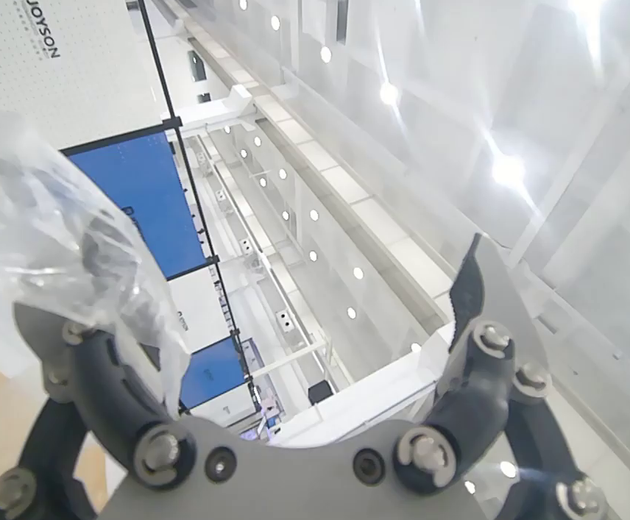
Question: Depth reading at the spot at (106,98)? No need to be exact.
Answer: That's 188 cm.

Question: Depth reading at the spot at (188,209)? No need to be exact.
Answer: That's 273 cm.

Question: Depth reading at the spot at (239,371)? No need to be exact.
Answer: That's 482 cm.

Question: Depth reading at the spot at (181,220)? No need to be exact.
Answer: That's 277 cm.

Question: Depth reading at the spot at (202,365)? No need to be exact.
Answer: That's 435 cm.

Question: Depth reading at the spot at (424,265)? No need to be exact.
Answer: That's 505 cm.

